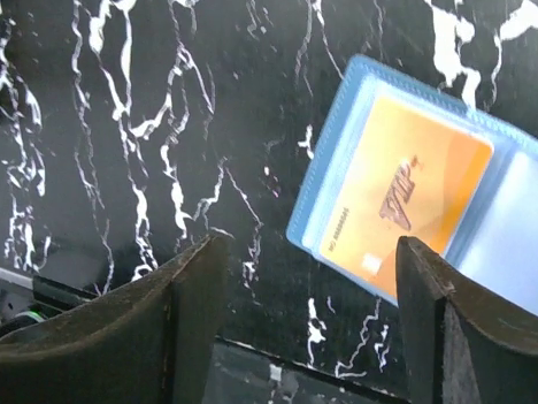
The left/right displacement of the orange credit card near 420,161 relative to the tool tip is 2 inches to the right.
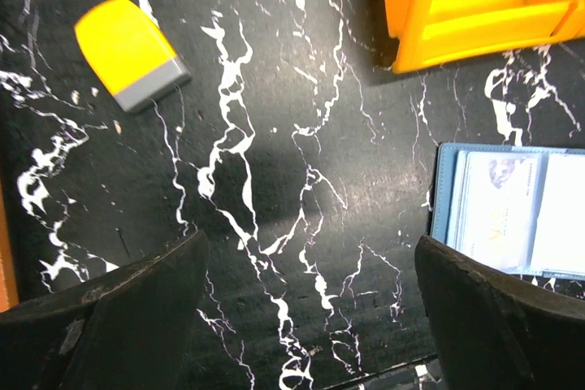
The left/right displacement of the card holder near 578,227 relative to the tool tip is 8 inches to the right.
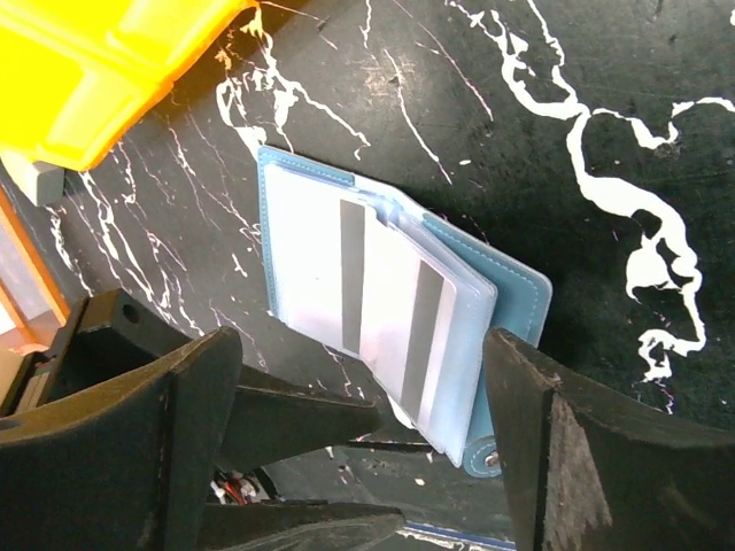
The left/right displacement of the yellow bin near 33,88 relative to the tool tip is 7 inches to the left.
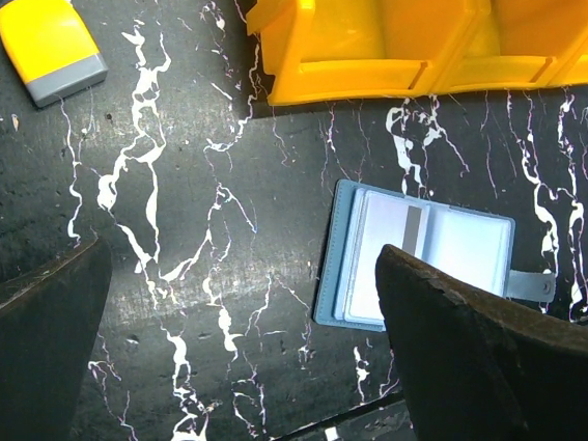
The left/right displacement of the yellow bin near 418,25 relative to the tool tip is 5 inches to the right.
